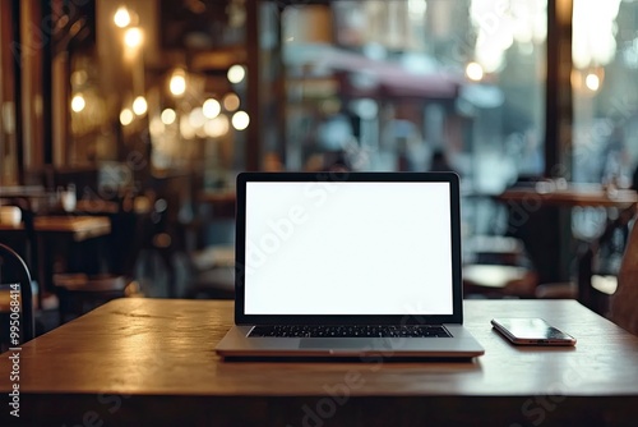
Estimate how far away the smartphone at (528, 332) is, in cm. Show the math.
Edge pixels: (490, 321), (575, 343)
Real span across the view ≈ 14.5 cm
Apparent span = √((575 - 490)² + (343 - 321)²) = 88 px
Focal length ≈ 810 px
Distance from the camera = focal length × real span / apparent span = 810 × 14.5 / 88 = 133.5 cm
